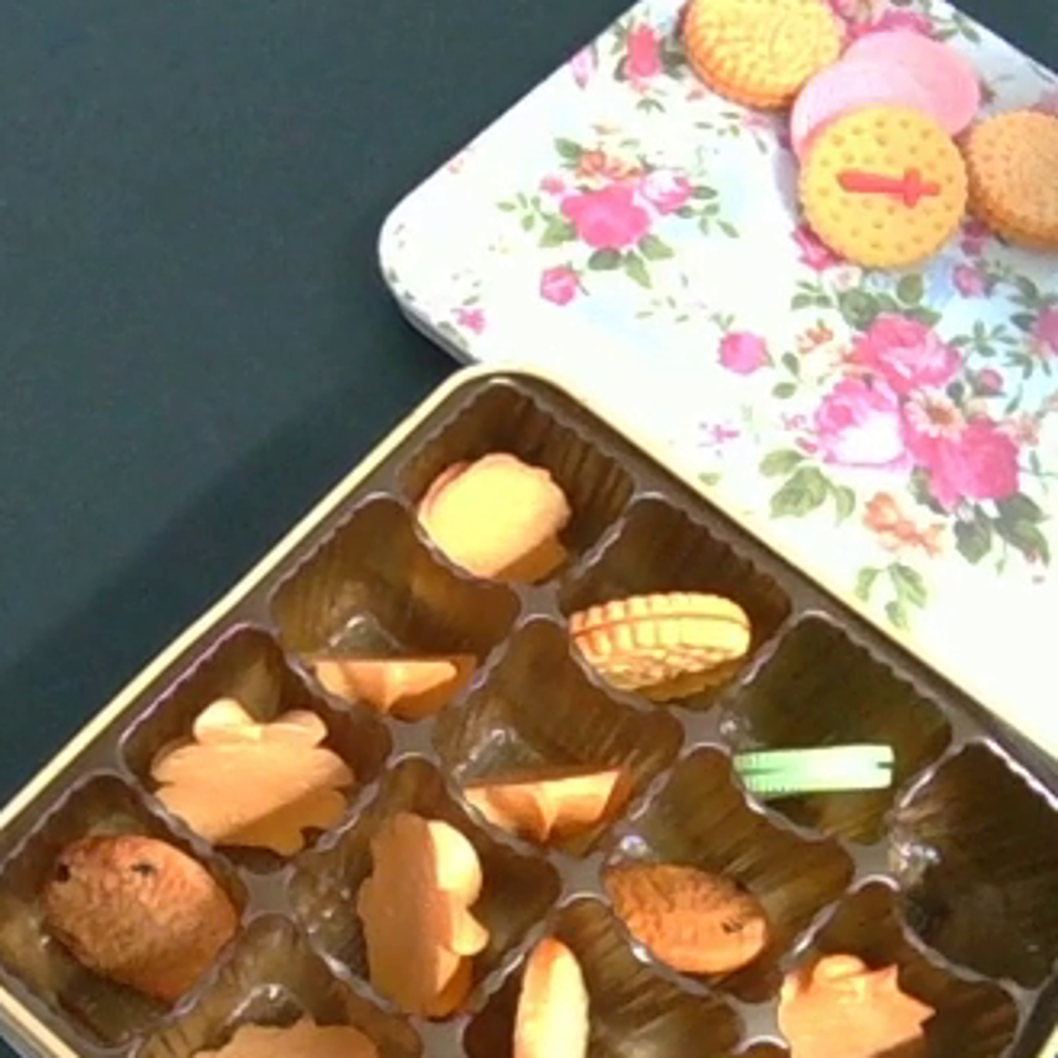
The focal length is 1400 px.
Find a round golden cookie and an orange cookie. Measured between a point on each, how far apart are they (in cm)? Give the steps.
Round golden cookie: pixel (882, 165), depth: about 39.6 cm
Orange cookie: pixel (1043, 172), depth: about 40.8 cm
Difference across the image: about 5.3 cm
Depth difference = 40.8 - 39.6 = 1.2 cm
Straight-line distance = sqrt(difference across the image^2 + depth difference^2) = sqrt(5.3^2 + 1.2^2) = 5.4 cm
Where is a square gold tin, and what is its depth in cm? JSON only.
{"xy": [966, 879], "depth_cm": 31.6}
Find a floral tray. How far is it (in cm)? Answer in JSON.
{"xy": [918, 413], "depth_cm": 38.2}
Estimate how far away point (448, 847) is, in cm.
27.6
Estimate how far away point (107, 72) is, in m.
0.404
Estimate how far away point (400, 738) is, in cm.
28.2
